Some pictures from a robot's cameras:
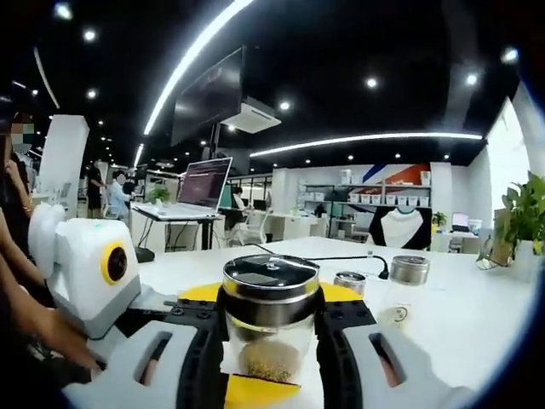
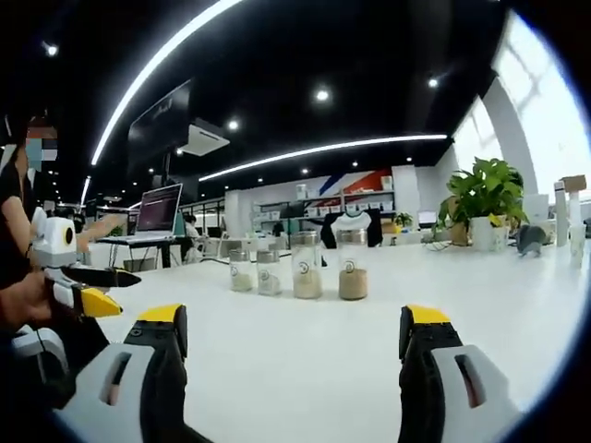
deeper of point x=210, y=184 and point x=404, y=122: Point x=210, y=184.
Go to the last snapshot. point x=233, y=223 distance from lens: 18.7 feet.
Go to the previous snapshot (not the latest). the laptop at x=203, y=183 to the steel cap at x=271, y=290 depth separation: 2.2 feet.
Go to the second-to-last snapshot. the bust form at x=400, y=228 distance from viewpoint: 3.0 feet.
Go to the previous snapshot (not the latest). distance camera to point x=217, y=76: 2.0 feet.
